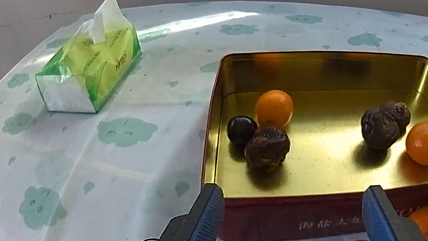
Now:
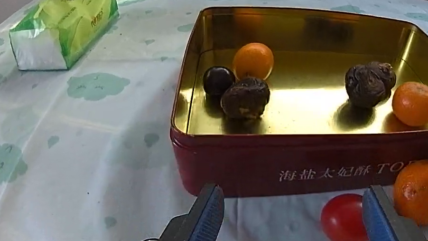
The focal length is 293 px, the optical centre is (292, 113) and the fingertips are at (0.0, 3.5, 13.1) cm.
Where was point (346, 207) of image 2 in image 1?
out of view
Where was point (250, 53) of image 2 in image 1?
[270, 101]
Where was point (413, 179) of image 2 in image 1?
[419, 224]
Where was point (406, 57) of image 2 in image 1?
[422, 89]
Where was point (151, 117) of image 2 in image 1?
[180, 165]
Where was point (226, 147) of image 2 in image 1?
[251, 198]
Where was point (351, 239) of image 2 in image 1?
out of view
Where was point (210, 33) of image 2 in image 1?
[232, 77]
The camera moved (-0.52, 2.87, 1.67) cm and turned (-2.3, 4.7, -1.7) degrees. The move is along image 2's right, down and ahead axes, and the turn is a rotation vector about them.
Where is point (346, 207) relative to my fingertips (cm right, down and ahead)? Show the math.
Match in image 1: out of view, so can't triangulate
Estimated depth ≈ 14.5 cm
Right of the camera ≈ 2.8 cm
Down from the camera ≈ 4.9 cm
Offset = (right, down, depth) - fingertips = (2.8, 4.9, 14.5) - (0.0, 3.5, 13.1) = (2.8, 1.4, 1.4) cm
Is that point where the fingertips would close? maybe
